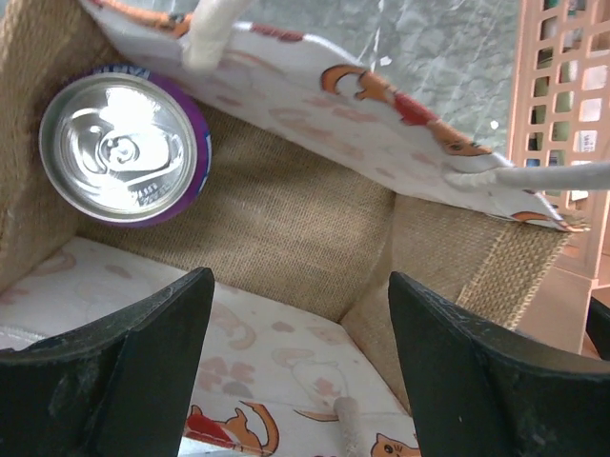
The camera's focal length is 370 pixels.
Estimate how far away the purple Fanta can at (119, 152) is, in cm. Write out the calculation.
True span ≈ 6.1 cm
Edges: (69, 203), (181, 91)
Apparent span = sqrt((181 - 69)^2 + (203 - 91)^2) = 158 px
Depth = focal length * true span / apparent span = 370 * 6.1 / 158 = 14.3 cm
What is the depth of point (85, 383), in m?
0.06
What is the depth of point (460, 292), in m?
0.19
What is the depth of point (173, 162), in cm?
14.7
